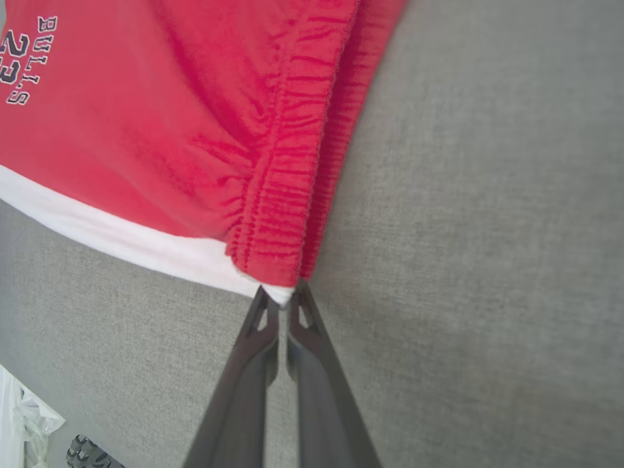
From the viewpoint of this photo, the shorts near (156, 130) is 0.13 meters away.
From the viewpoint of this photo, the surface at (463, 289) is 0.10 meters away.
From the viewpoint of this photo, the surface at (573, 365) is 0.09 meters away.
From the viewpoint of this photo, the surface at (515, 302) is 0.10 meters away.
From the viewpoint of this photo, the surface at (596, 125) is 0.09 meters away.
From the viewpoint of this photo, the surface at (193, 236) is 0.13 meters away.
